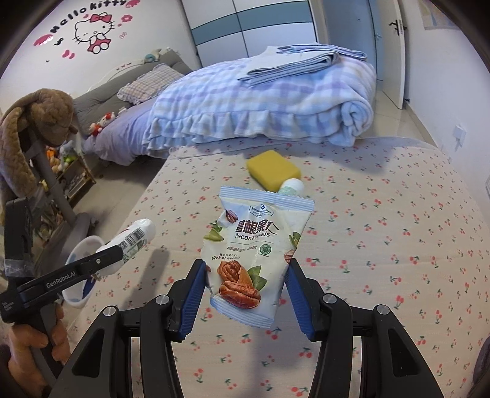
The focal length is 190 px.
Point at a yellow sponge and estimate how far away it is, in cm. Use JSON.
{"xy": [268, 167], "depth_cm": 30.5}
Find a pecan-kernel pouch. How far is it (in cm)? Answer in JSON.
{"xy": [250, 245], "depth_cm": 11.8}
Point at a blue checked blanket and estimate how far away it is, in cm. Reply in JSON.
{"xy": [318, 107], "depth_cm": 27.3}
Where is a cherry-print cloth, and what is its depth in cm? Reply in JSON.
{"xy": [395, 232], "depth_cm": 20.8}
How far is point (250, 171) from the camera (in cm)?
32.7
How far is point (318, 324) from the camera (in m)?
0.063
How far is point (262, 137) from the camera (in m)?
0.398
